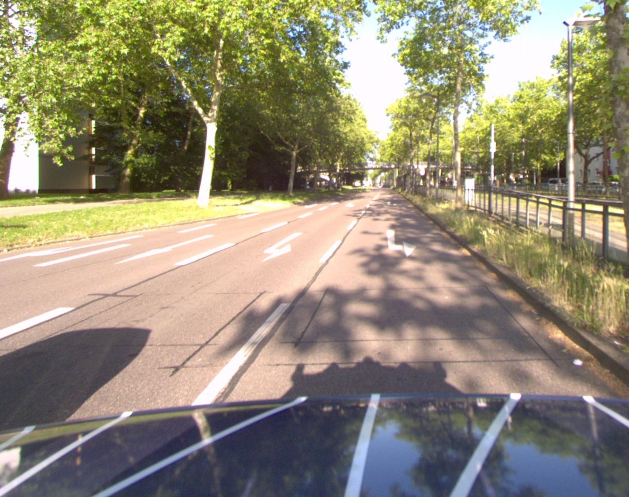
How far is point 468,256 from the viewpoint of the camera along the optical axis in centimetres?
841

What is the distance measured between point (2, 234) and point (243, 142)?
35.0m

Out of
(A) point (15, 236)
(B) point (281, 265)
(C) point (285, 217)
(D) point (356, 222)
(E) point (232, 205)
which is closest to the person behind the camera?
(B) point (281, 265)

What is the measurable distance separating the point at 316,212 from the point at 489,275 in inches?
741

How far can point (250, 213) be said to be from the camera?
23.9m

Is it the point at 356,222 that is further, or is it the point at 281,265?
the point at 356,222

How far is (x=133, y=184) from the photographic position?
121 feet

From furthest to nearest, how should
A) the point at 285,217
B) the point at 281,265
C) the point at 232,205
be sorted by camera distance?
the point at 232,205 > the point at 285,217 > the point at 281,265

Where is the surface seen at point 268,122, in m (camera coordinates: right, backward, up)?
(-4.83, -44.83, 13.79)

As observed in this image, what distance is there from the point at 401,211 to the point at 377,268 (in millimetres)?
15073

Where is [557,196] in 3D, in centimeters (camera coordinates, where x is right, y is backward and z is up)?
(1845, -2874, 377)

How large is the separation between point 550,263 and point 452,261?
246 centimetres

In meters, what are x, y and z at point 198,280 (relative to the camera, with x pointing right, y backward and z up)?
(-2.06, -8.26, -0.55)

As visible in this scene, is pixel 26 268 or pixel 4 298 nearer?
pixel 4 298

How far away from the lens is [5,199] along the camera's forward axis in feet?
80.3

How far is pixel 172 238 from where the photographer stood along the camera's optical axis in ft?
48.7

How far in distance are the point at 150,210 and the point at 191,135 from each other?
2264 cm

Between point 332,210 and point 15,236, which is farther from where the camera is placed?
point 332,210

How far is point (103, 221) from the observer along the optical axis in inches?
670

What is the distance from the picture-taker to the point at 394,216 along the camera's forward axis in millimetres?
19935

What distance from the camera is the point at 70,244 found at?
13.7 meters

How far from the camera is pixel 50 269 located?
33.0 feet

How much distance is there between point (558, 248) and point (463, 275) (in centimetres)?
178
